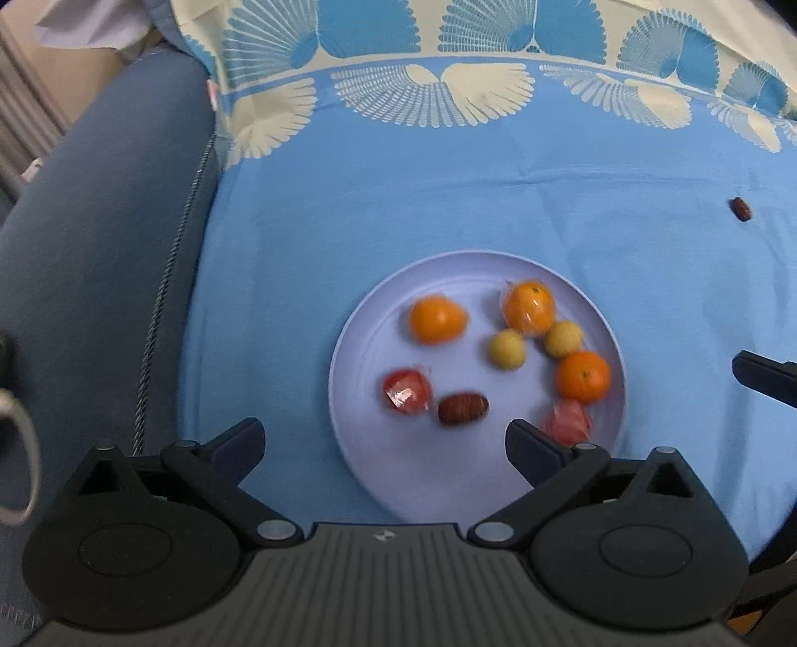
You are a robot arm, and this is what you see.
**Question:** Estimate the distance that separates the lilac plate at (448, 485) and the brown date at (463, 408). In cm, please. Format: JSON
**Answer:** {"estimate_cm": 5.0}

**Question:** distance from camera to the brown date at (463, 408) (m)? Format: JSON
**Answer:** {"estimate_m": 0.223}

